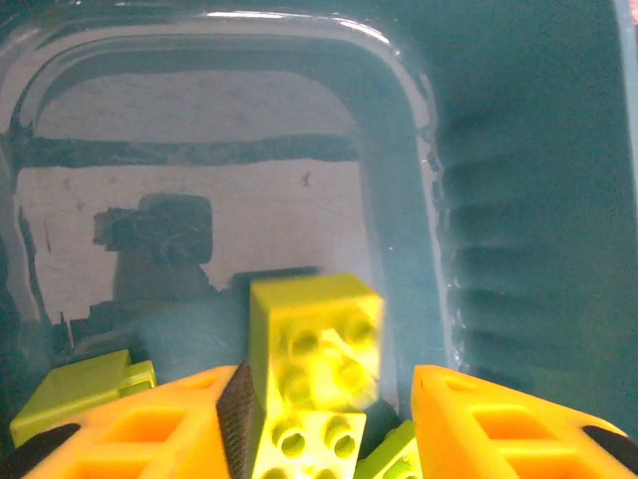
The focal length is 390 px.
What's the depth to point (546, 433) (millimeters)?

The distance from the camera to point (546, 433) is 62 mm.

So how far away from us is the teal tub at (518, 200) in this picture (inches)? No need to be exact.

The distance between the lens and the teal tub at (518, 200) is 5 in.

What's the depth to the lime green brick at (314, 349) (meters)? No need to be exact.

From the viewpoint of this photo, the lime green brick at (314, 349) is 0.11 m away.

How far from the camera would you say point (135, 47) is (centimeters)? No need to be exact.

Point (135, 47) appears at a camera distance of 11 cm.

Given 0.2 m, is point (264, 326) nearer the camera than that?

Yes.

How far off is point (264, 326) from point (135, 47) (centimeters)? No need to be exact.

In the real scene, point (135, 47) and point (264, 326) are separated by 8 cm, point to point.

